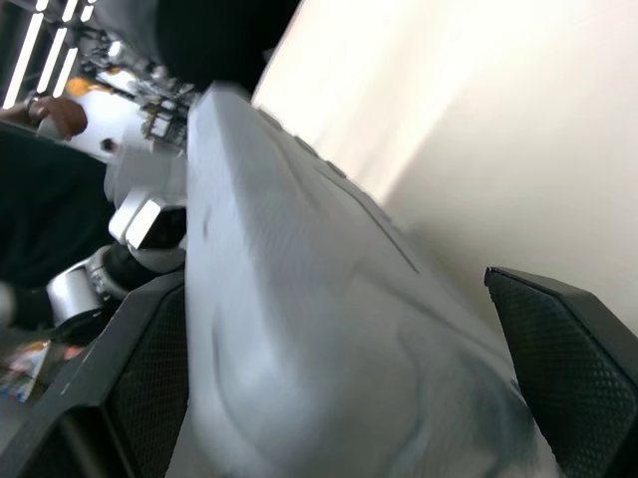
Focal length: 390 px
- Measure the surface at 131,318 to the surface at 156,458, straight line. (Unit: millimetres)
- Roughly 24 millimetres.
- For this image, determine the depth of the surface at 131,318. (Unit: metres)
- Roughly 0.069 metres.
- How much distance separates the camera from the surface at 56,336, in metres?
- Roughly 0.312 metres.
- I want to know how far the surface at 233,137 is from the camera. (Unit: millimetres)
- Roughly 97 millimetres.
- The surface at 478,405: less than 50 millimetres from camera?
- No.
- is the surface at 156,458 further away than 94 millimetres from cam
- No.
